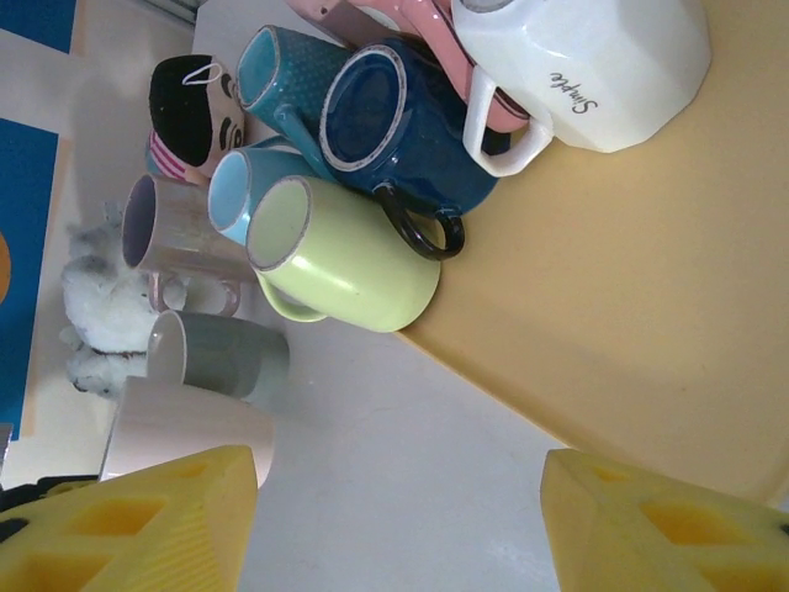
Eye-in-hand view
### Find the distance between the white mug at (600, 73) and the camera. Reply in plain English.
18.7 centimetres.

### Estimate the distance between the fingertips and the yellow tray at (612, 301). Reply in plain English.
Estimated at 18.9 centimetres.

### hmm, the green mug at (324, 247)... left of my hand or right? Reply in plain English.
Left, as far as I can tell.

### Before grasping the white mug at (600, 73), what lateral and vertical alignment move is needed? Reply in plain English.
Translate 7.9 centimetres right and 6.6 centimetres up.

### From the wrist camera, does the pale mug at (170, 239) show up left or right of the gripper? Reply in plain English.
Left, that's it.

### Looking down the gripper's axis, how far ahead of the tips is the green mug at (324, 247)? Reply in plain English.
Close to 17.3 centimetres.

